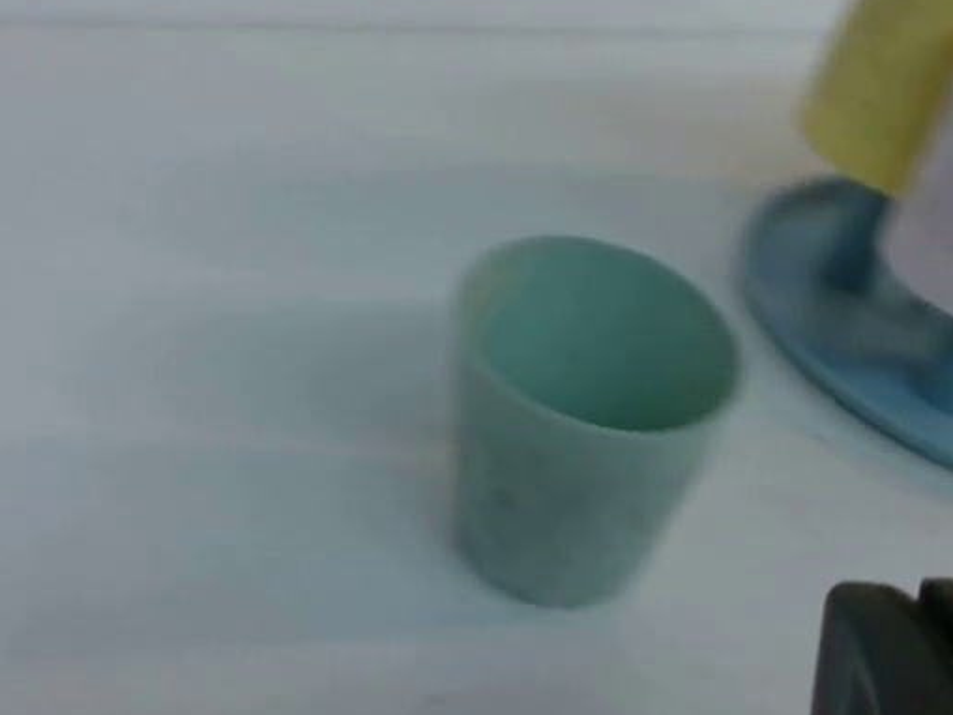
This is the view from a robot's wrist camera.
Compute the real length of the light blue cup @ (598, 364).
108 millimeters
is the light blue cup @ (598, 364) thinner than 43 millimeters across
No
